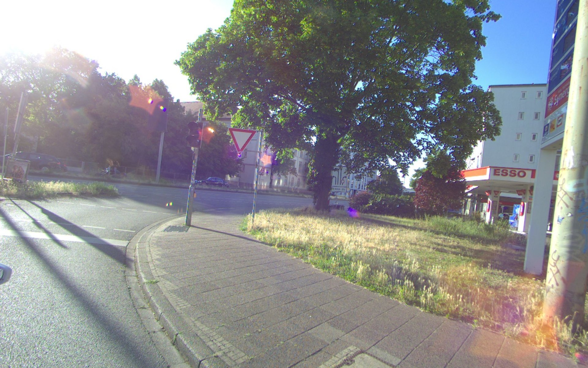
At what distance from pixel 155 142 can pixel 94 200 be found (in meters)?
30.5

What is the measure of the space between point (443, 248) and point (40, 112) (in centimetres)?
6289

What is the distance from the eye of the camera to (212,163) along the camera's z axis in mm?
46697

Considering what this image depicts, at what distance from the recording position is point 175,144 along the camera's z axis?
46.4m

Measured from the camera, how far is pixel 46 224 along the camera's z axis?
7150mm

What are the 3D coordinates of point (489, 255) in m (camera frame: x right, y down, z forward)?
(5.34, 1.66, 8.29)

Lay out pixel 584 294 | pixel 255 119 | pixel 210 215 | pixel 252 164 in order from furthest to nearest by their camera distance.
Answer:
pixel 252 164 → pixel 210 215 → pixel 255 119 → pixel 584 294

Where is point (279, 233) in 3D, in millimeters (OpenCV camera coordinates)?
(-417, 1017, 7763)

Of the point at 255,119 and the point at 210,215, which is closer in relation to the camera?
the point at 255,119

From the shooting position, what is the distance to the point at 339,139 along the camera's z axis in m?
16.6

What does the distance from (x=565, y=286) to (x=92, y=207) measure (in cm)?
1283

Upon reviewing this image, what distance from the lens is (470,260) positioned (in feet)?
23.6

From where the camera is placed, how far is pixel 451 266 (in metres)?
6.14

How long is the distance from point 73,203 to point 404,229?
13052 mm

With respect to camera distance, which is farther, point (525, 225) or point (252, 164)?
point (252, 164)

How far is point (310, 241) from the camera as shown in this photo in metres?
7.18

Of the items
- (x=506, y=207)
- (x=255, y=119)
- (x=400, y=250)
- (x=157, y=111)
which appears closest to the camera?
(x=400, y=250)

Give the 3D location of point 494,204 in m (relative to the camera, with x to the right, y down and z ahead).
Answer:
(18.11, 1.07, 27.51)

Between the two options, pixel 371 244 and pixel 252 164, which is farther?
pixel 252 164

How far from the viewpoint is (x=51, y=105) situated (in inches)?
1782

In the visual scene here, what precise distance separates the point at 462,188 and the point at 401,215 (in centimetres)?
537

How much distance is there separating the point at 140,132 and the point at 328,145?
33.1 meters

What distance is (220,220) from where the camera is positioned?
1130 centimetres
